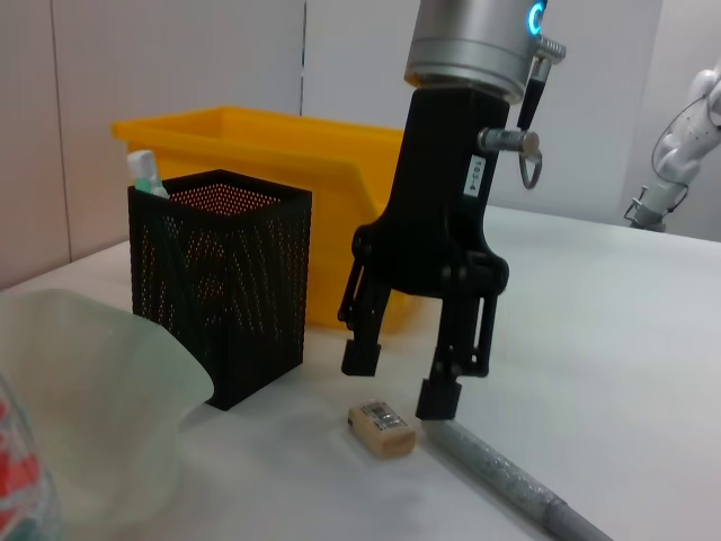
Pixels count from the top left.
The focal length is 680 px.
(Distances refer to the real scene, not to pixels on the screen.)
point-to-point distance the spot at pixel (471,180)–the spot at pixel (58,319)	0.22 meters.
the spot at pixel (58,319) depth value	0.35 meters.
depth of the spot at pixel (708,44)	2.21 meters.
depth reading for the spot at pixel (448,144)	0.28 meters.
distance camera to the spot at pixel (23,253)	0.51 meters.
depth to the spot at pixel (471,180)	0.28 meters.
